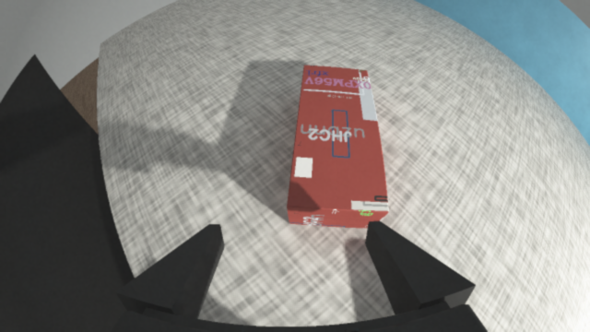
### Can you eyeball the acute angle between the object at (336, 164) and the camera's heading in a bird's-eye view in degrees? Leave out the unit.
8

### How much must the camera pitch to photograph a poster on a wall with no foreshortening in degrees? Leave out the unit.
60

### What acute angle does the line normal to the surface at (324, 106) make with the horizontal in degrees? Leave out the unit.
90

